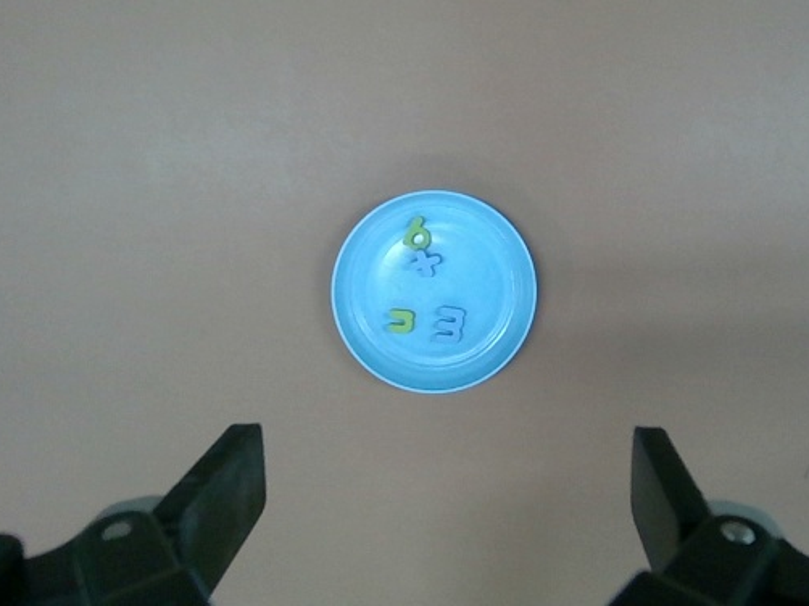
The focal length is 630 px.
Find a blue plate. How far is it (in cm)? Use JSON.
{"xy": [434, 282], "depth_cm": 62.8}
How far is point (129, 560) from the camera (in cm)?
9.6
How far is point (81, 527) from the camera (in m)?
0.624
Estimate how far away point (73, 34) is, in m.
0.600
